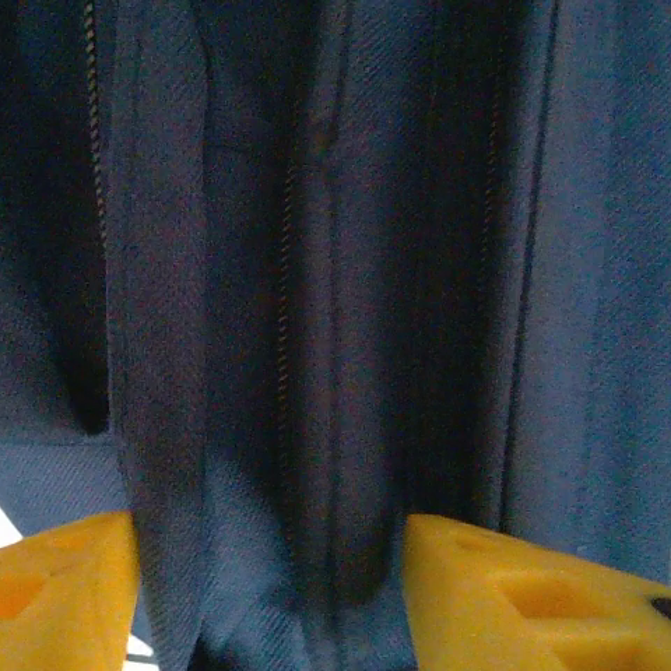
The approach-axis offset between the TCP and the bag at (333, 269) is 2.9cm.
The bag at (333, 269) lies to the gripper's right.
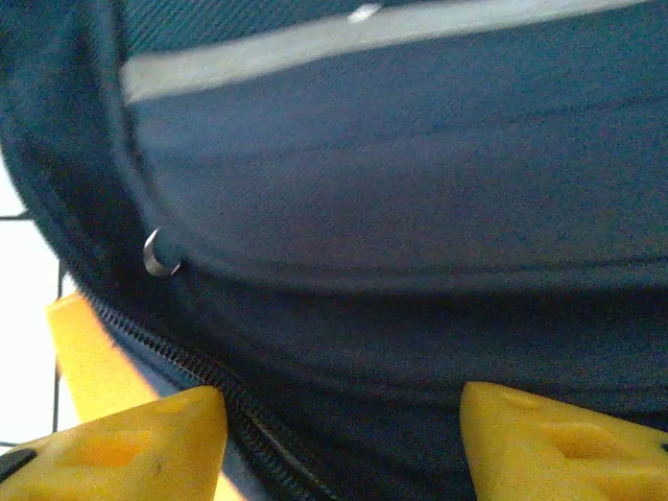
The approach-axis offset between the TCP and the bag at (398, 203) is 3.1cm.
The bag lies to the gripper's right.
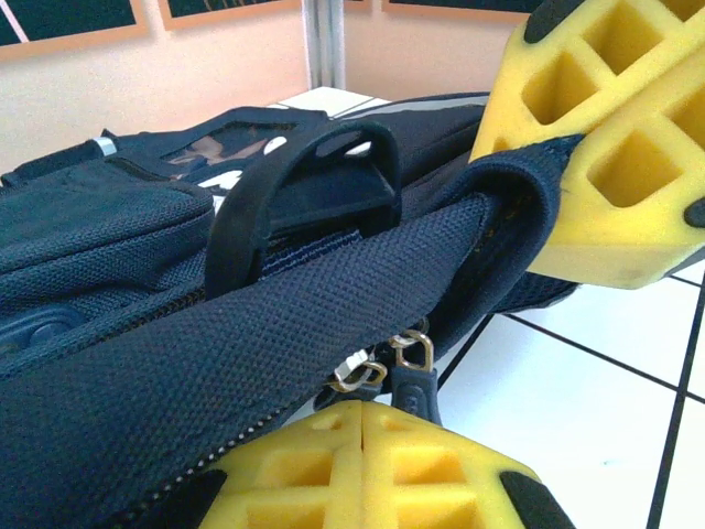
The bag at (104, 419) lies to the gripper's left.
